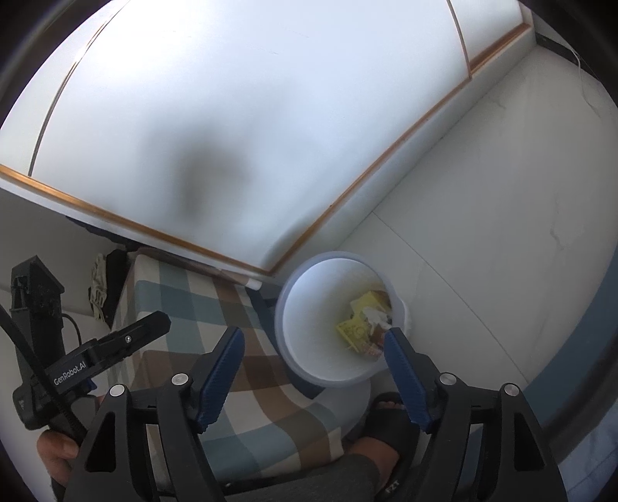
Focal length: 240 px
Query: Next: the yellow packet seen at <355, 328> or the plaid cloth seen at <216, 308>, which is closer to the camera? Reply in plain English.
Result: Pretty sure it's the plaid cloth.
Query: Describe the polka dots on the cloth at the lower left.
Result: It has checks, not polka dots.
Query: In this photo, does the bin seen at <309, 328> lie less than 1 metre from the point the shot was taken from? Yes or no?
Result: Yes.
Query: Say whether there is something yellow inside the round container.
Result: Yes, there is.
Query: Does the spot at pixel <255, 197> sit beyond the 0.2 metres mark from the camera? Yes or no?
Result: Yes.
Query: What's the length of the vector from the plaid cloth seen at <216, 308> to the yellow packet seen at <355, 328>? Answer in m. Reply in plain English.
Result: I get 0.289 metres.
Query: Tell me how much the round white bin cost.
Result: Can't tell from the photo.
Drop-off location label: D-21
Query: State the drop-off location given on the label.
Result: The drop-off location is D-21.
